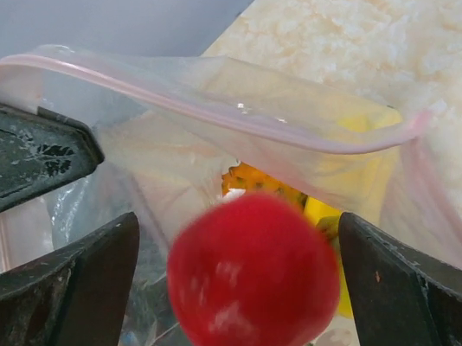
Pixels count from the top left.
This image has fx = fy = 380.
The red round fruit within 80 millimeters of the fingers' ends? Yep
